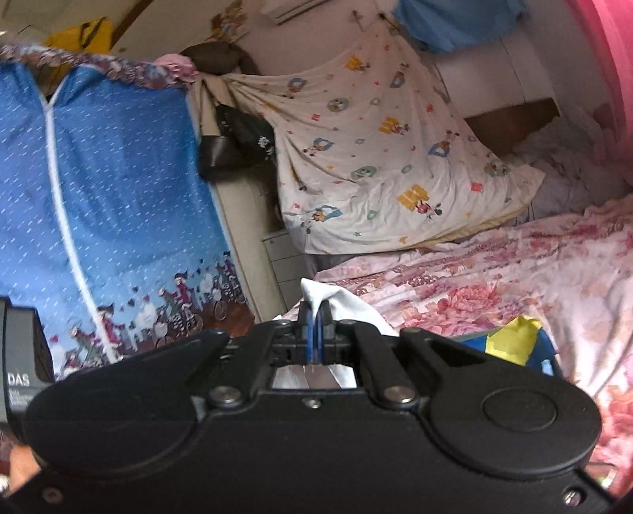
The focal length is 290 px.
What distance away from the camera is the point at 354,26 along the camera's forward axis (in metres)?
1.67

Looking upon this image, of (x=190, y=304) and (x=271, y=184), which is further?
(x=271, y=184)

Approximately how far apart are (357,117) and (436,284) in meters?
1.19

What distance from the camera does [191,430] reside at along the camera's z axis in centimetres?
4.6

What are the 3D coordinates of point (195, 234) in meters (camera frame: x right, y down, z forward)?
(-0.574, -0.085, 1.262)

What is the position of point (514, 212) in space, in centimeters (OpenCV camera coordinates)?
(64.2, -13.5, 82.0)

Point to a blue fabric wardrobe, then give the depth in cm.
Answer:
[111,190], 92.9 cm

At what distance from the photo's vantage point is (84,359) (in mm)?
671

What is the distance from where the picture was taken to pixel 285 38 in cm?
189.6

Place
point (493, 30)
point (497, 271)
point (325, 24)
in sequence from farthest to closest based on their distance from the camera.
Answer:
point (325, 24) > point (493, 30) > point (497, 271)

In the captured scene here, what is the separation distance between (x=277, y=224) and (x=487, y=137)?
4.592ft

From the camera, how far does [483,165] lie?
0.96 meters

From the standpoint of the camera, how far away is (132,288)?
911 millimetres

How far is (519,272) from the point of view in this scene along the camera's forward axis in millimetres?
592

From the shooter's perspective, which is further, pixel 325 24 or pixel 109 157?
pixel 325 24

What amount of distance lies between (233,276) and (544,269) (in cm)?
128.6

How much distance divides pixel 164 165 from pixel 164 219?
28.4 centimetres

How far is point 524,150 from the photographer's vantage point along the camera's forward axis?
3.558 feet
